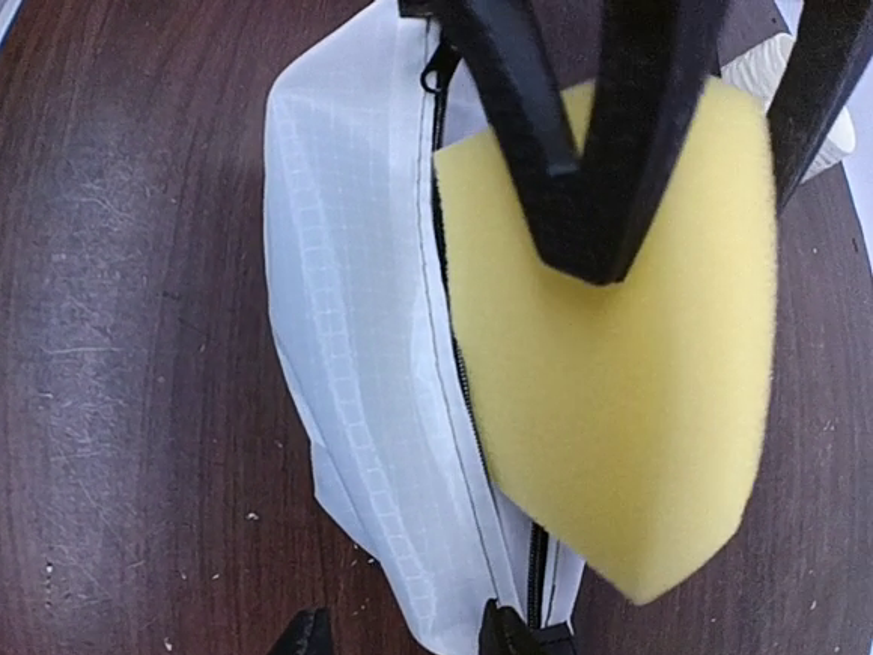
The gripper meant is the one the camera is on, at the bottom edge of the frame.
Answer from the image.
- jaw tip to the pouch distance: 0.069 metres
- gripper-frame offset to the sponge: right by 0.034 metres, up by 0.057 metres, forward by 0.009 metres
